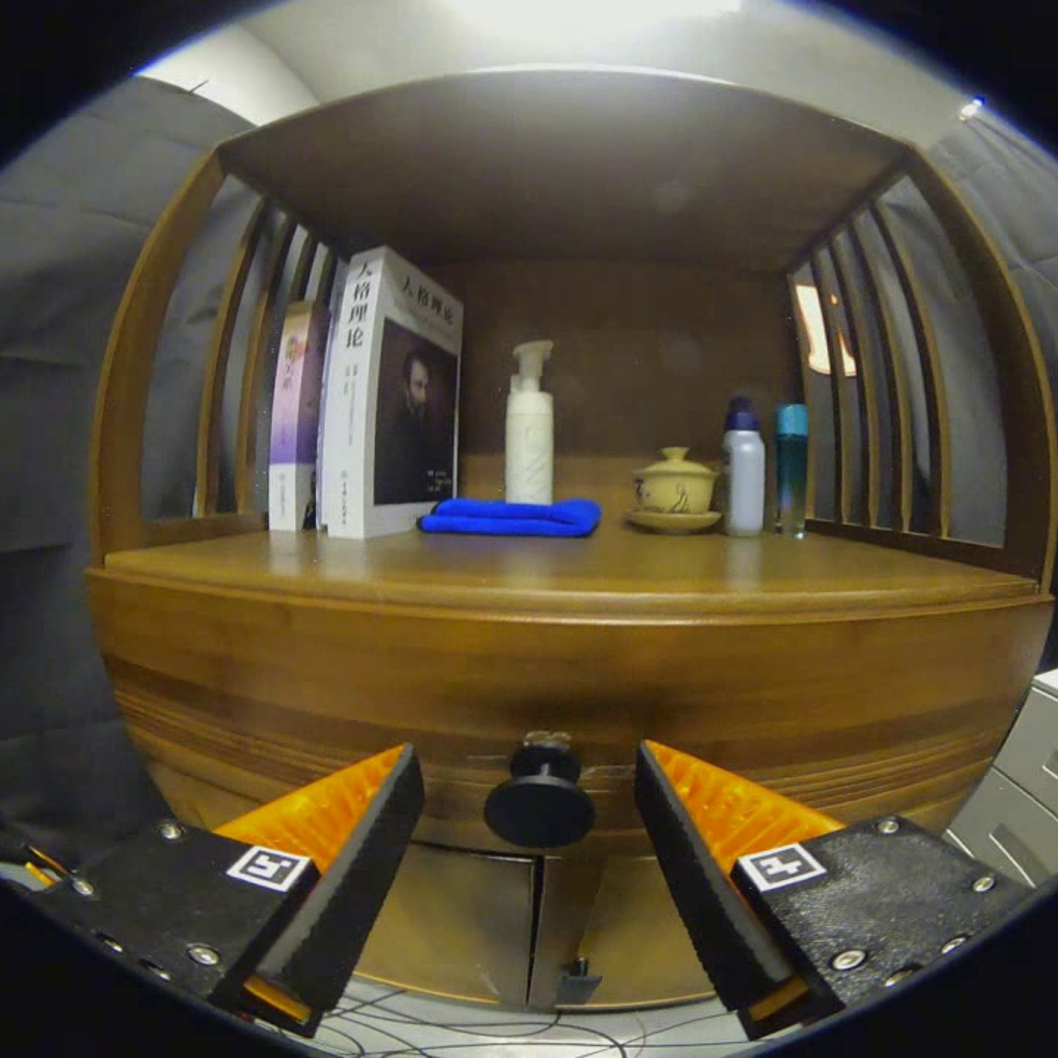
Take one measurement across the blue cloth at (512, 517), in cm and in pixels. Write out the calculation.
Real size ~ 14.3 cm
Edge pixels: (422, 517), (598, 517)
Size in the image = 598 - 422 = 176 px
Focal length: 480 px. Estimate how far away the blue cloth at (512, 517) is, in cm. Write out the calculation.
Depth = focal length * real size / size in the image = 480 * 14.3 / 176 = 39.0 cm
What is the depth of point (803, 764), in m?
0.164
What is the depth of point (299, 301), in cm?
37.1
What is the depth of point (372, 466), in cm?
34.1
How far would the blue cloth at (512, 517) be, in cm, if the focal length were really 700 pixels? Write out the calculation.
Depth = focal length * real size / size in the image = 700 * 14.3 / 176 = 56.9 cm
